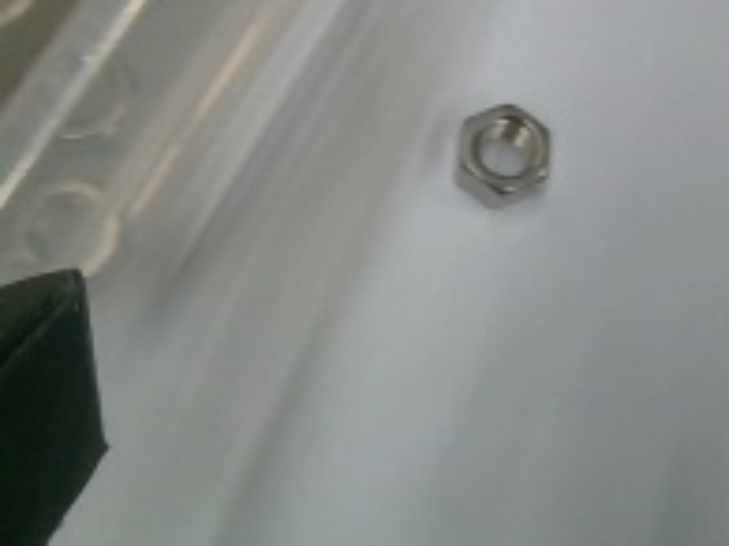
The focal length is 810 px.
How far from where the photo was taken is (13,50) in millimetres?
197

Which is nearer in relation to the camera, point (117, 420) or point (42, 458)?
point (42, 458)

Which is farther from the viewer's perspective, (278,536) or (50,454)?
(278,536)

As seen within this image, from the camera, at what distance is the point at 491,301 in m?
0.195

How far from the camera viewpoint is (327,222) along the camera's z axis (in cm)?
19.5

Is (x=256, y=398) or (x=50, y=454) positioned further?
(x=256, y=398)

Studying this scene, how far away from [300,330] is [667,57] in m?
0.119

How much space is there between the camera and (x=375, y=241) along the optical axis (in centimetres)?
19.5

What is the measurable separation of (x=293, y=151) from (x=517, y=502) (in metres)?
0.098

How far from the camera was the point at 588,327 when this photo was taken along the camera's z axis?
0.641 ft

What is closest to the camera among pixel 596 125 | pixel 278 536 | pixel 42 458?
pixel 42 458

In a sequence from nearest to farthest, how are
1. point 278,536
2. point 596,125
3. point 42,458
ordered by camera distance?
point 42,458
point 278,536
point 596,125

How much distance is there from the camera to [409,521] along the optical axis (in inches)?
7.27

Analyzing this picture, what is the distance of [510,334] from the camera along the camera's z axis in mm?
194

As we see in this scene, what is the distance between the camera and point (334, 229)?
0.195m

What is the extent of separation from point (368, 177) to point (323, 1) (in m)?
0.048

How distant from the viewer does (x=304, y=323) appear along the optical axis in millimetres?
191

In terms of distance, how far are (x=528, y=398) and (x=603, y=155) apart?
6.4 centimetres

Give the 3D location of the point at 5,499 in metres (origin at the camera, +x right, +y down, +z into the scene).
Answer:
(-0.033, 0.020, 0.074)

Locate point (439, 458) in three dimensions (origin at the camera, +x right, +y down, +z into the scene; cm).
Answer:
(1.7, 4.2, 18.8)

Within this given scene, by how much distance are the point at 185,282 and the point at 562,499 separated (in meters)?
0.101

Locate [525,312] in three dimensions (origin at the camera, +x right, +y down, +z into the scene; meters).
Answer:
(0.039, 0.009, 0.195)
